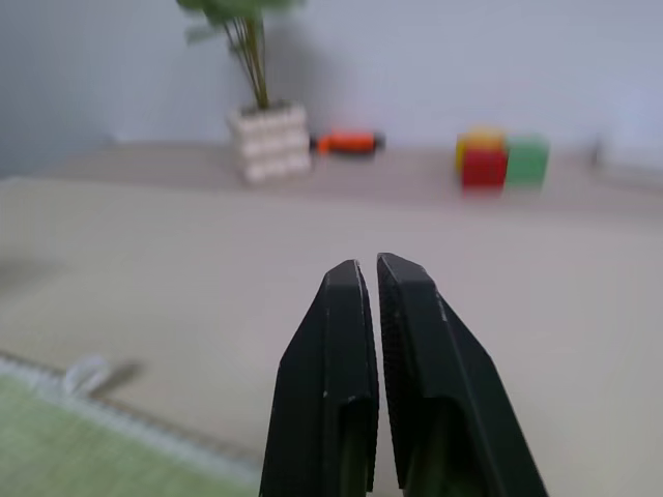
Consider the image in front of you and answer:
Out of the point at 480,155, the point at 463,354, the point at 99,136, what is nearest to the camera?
the point at 463,354

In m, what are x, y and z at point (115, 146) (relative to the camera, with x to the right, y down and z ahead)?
(-0.392, -0.189, 0.751)

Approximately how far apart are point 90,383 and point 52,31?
0.79 meters

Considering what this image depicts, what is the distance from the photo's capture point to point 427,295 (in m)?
0.07

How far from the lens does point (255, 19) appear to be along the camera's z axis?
426 millimetres

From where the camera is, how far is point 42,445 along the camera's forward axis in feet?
0.63

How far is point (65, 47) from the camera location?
0.74 metres

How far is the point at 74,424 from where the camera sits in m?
0.20

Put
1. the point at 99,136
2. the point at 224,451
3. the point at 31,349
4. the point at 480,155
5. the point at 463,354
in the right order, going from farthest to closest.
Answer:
1. the point at 99,136
2. the point at 480,155
3. the point at 31,349
4. the point at 224,451
5. the point at 463,354

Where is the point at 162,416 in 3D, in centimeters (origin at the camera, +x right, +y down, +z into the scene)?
(-8.2, 8.4, 20.1)

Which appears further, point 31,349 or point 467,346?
point 31,349

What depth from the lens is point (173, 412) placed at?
0.665 feet

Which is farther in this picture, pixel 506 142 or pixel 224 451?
pixel 506 142

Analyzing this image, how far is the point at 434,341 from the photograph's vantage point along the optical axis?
0.06 metres

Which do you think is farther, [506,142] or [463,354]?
[506,142]

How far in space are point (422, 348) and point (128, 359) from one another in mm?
224

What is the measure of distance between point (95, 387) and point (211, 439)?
0.268 ft

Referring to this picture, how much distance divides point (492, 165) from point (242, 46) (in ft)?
0.98

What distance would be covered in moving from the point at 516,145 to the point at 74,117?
0.80m

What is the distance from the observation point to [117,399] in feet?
0.70

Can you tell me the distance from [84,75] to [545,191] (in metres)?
0.80

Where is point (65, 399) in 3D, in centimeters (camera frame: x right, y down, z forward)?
(-14.0, 8.1, 21.6)

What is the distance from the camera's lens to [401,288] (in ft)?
0.24
